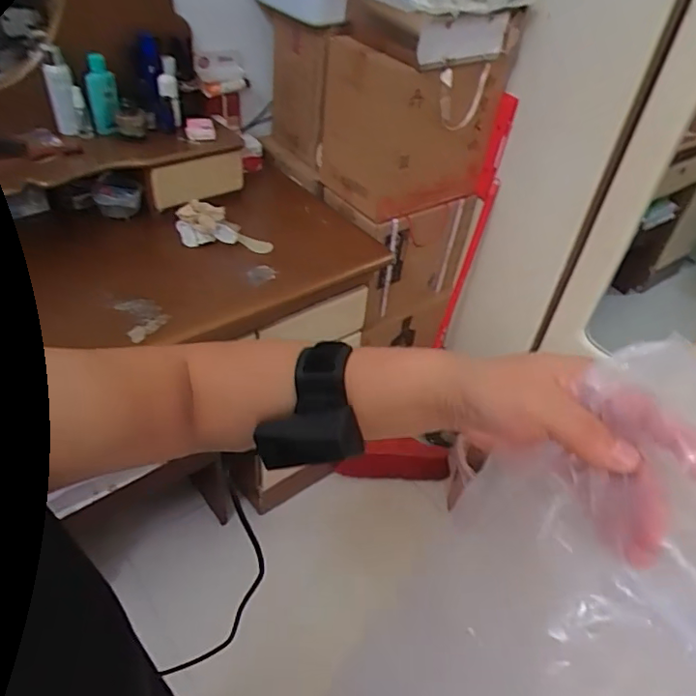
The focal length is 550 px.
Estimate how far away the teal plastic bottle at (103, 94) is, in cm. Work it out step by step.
Opposite edges: (94, 52), (109, 135)
Actual size ≈ 17.0 cm
Apparent size = √((109 − 94)² + (135 − 52)²) = 84 px
Distance from the camera = focal length × actual size / apparent size = 550 × 17.0 / 84 = 111.3 cm
